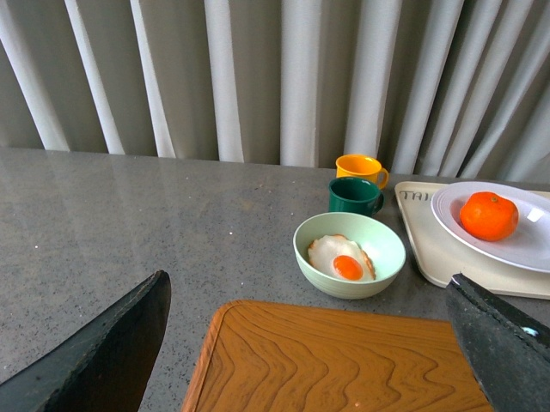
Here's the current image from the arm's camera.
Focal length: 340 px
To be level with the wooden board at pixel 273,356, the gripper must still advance 0.13 m.
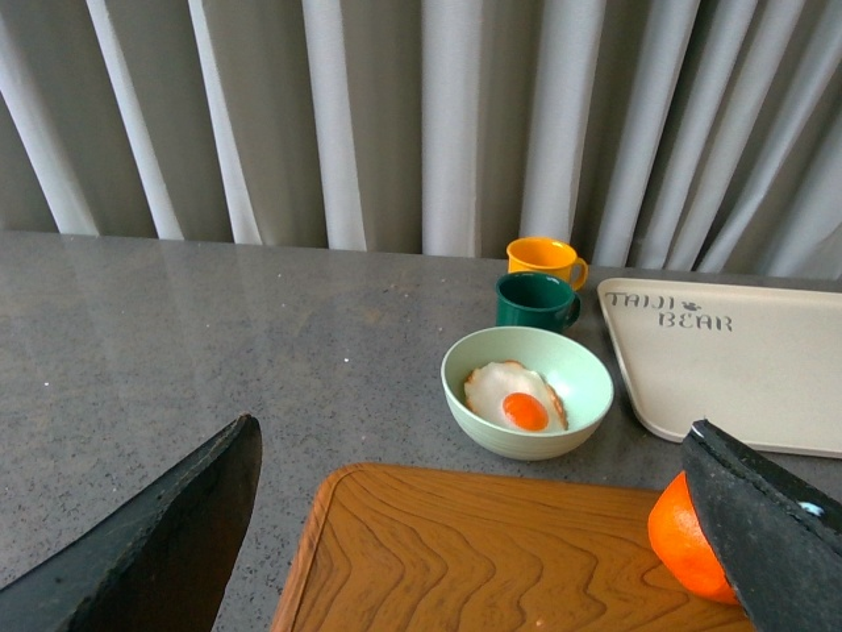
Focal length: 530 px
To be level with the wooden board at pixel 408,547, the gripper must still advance 0.13 m.
